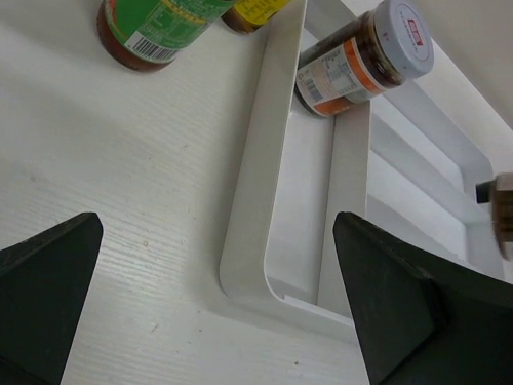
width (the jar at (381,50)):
5.7cm.
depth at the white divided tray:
40.4cm.
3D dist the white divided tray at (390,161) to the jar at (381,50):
15.6cm.
